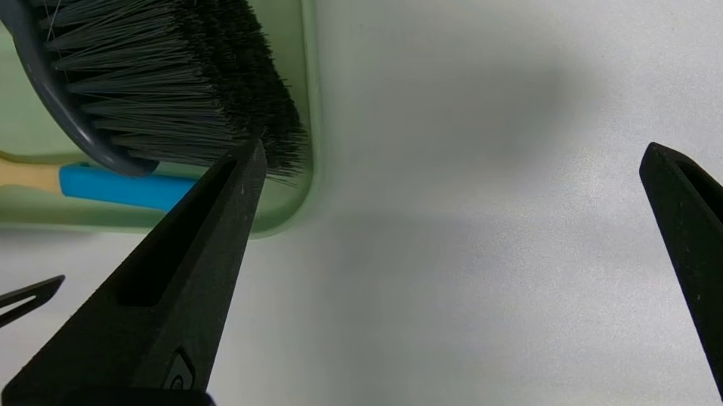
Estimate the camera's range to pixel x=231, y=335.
246 mm
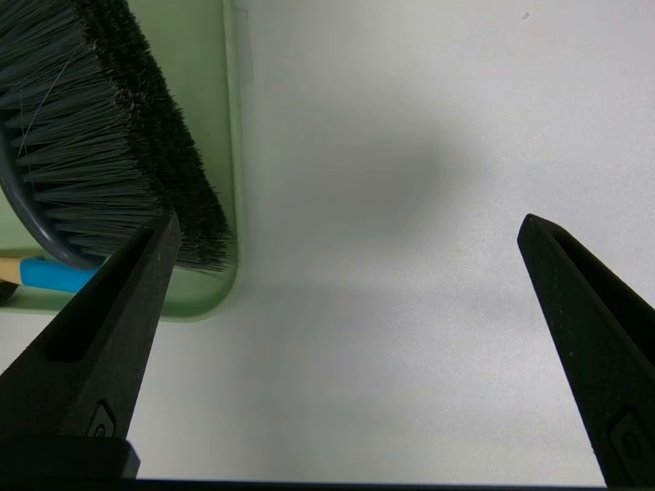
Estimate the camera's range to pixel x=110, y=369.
80 mm
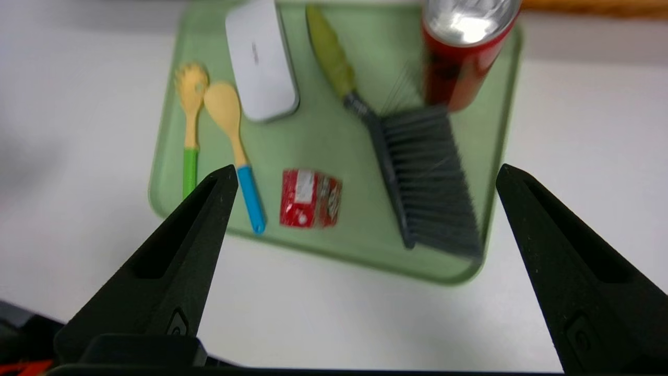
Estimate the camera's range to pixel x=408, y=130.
307 mm
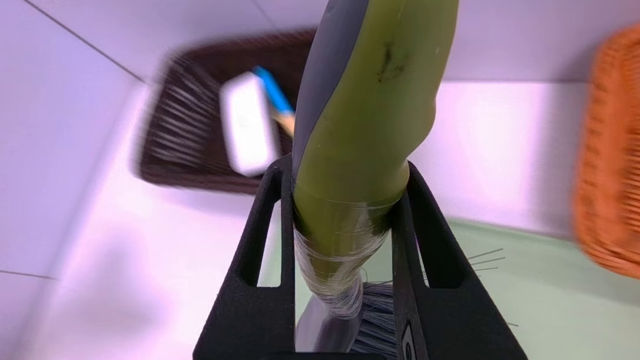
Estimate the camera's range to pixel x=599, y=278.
342 mm
